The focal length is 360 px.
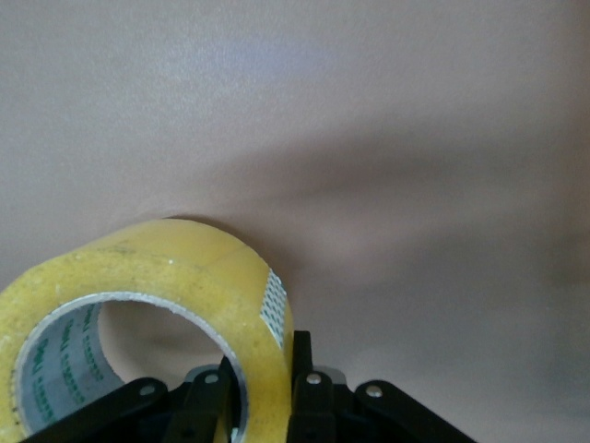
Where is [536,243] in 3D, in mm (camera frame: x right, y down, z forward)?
(111, 9, 165)

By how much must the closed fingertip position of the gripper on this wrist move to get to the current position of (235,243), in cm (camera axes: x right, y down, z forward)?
(-1.7, -5.1, -0.3)

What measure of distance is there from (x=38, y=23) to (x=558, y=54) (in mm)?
220

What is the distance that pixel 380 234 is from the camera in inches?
6.70

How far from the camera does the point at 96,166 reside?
0.170m

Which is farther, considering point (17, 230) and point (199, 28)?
point (17, 230)

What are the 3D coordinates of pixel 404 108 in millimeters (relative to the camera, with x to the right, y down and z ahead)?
(46, -49, 154)

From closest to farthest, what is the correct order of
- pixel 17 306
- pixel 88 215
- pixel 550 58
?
pixel 17 306
pixel 550 58
pixel 88 215

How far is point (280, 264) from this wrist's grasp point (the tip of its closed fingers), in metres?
0.042

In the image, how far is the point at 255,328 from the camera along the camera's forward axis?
0.115 m

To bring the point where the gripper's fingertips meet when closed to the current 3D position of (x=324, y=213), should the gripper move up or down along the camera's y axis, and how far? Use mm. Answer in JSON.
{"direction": "up", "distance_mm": 64}

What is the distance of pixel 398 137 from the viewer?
6.19 inches

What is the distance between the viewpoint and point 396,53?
0.148m

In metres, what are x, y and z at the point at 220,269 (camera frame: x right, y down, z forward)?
(-0.026, 0.016, 0.122)

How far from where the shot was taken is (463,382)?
0.618 feet

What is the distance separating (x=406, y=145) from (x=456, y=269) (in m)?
0.066

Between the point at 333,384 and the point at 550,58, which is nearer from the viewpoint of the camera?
the point at 333,384

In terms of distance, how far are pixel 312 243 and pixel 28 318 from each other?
11.4 centimetres

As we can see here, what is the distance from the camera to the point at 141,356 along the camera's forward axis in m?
0.194

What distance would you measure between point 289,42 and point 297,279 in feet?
0.356

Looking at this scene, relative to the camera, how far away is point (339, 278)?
0.584 feet

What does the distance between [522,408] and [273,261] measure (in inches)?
6.04

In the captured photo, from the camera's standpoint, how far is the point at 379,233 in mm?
170

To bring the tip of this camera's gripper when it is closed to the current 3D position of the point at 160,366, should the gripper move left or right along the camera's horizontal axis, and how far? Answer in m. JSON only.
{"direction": "left", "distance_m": 0.065}

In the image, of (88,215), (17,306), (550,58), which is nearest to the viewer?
(17,306)

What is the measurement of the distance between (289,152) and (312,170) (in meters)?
0.013

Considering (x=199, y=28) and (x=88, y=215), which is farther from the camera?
(x=88, y=215)
